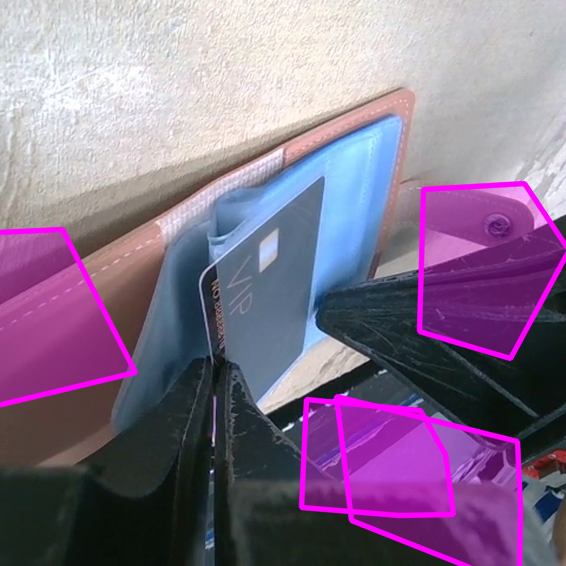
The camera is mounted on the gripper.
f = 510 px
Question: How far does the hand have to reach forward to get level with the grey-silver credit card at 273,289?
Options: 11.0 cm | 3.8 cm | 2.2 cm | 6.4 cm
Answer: 2.2 cm

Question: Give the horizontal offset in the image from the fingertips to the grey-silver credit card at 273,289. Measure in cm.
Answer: right 1.7 cm

